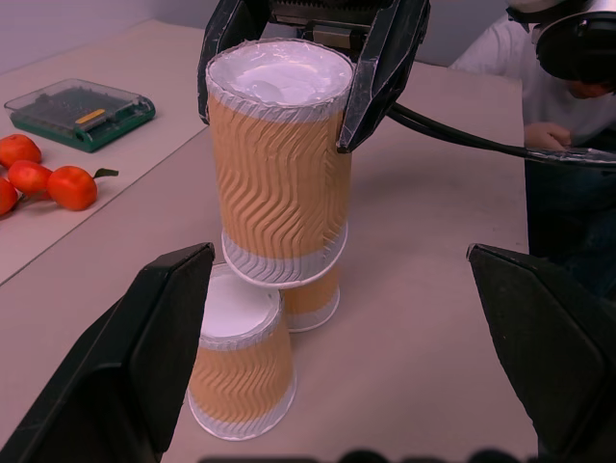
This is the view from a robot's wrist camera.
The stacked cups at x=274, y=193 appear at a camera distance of 14.4 centimetres.
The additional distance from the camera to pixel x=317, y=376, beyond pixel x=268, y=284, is 6.9 centimetres.
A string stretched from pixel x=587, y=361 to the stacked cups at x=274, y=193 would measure 10.8 centimetres.
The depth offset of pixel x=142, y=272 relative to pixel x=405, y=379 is -16.6 centimetres.
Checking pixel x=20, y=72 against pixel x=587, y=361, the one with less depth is pixel x=587, y=361.
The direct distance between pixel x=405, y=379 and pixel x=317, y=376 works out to 5.6 centimetres.
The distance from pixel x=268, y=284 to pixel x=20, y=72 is 71.1 centimetres.
